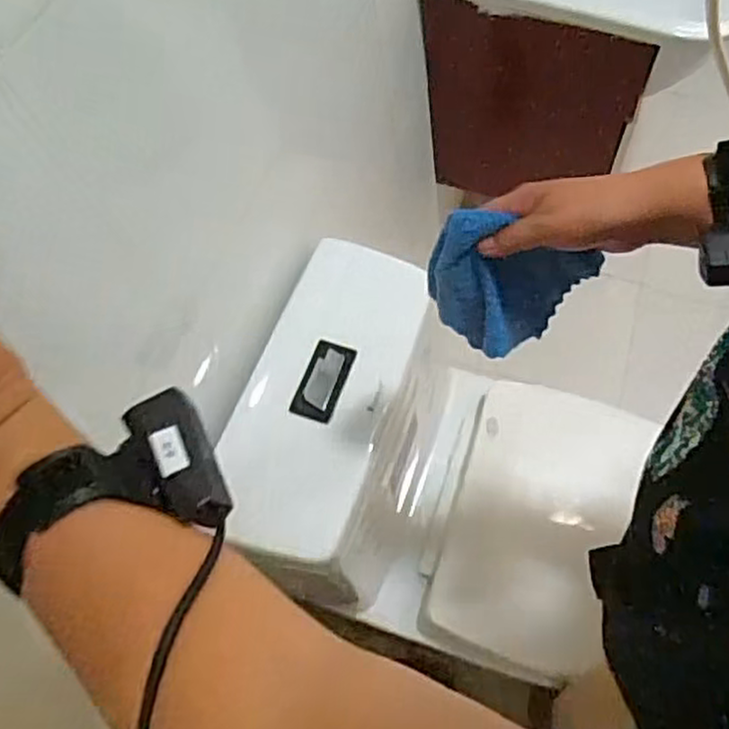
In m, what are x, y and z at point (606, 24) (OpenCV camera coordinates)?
(0.335, -0.467, 0.876)

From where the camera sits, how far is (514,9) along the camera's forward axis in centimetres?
92.0

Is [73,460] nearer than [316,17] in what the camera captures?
Yes

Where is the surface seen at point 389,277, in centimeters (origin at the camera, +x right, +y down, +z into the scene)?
(3.6, -11.3, 89.5)

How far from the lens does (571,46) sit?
94.8cm

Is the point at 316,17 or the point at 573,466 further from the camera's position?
the point at 316,17

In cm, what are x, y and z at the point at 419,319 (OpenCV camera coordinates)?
(7.6, -6.2, 93.3)

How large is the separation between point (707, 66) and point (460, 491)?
2.321ft

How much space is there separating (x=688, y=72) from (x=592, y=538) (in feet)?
2.22

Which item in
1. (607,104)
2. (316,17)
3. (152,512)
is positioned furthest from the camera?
(316,17)

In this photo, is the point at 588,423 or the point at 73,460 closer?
the point at 73,460

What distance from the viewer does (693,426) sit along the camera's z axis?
32.9 centimetres

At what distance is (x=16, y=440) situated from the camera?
1.297 feet

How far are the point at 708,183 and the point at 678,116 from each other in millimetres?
744

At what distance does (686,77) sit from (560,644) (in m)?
0.79

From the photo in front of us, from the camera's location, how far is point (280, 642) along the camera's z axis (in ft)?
1.15

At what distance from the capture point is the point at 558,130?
111.0 centimetres

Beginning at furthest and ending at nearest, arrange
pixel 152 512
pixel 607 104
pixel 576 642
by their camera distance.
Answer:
pixel 607 104 → pixel 576 642 → pixel 152 512

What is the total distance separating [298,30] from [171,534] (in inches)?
39.99

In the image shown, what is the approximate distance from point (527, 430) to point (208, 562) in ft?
2.26

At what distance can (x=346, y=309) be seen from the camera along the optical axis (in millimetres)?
925

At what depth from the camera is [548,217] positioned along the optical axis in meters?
0.45

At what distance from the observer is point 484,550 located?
3.212 ft
